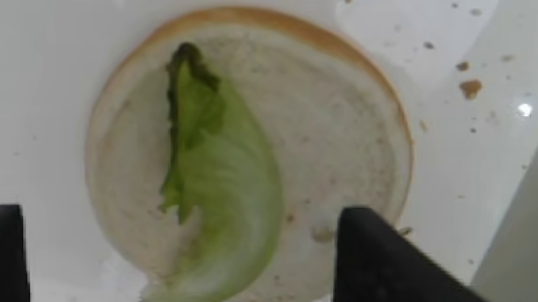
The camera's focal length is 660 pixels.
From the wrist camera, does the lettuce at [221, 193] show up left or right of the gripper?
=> Right.
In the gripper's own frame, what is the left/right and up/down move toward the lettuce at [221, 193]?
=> 1.2 centimetres right, 2.7 centimetres down.
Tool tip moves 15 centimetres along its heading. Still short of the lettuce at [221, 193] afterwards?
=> Nope.
